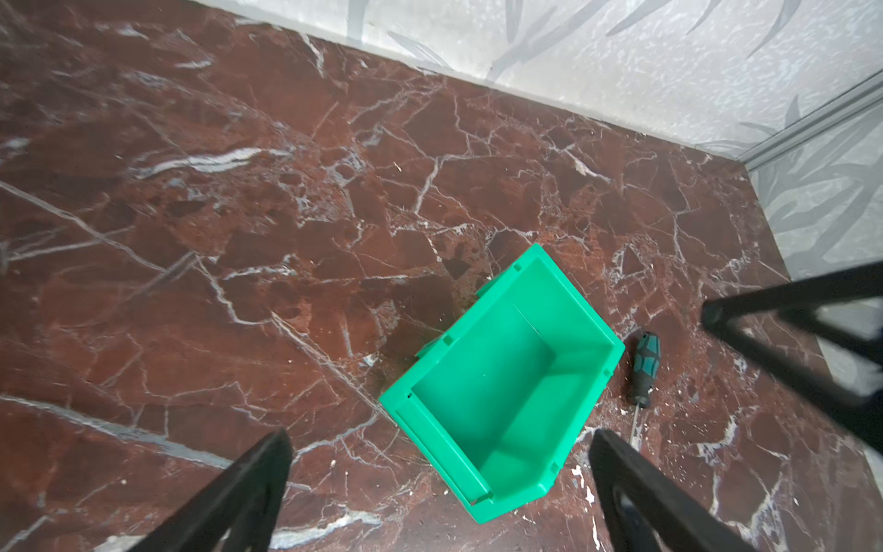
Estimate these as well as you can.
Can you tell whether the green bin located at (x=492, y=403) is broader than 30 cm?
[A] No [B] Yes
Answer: [A] No
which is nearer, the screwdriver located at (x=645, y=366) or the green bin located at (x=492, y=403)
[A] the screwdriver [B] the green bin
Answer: [B] the green bin
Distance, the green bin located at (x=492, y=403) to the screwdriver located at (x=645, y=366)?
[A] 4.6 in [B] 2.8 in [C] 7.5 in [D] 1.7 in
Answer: [C] 7.5 in
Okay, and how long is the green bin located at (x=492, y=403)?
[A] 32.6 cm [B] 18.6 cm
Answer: [B] 18.6 cm
